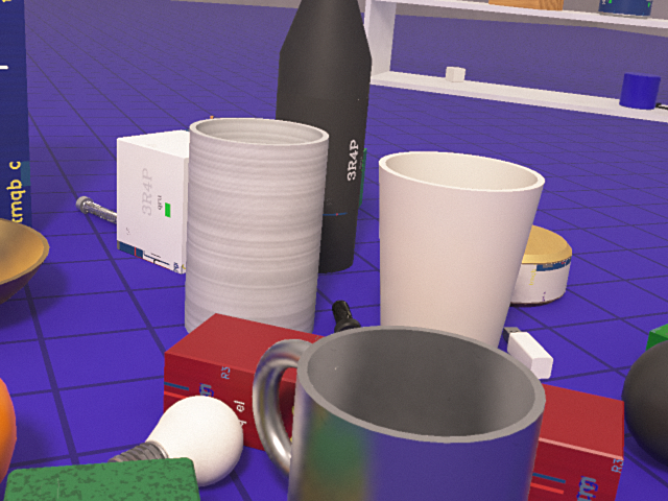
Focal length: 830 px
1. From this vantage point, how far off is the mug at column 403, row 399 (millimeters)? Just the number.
289
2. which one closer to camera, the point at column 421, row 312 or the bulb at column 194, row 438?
bulb at column 194, row 438
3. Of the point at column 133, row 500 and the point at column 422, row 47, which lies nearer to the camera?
point at column 133, row 500
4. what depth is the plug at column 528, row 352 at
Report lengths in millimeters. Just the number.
432
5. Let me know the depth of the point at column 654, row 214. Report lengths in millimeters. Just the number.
777
